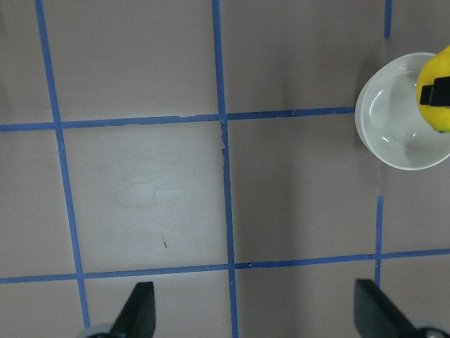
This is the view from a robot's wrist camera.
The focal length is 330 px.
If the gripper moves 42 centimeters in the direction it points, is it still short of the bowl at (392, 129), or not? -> no
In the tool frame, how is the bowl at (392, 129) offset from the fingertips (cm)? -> 23.6 to the right, 8.3 up and 33.6 forward
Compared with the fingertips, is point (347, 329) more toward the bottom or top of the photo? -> bottom
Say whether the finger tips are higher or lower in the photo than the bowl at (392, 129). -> lower
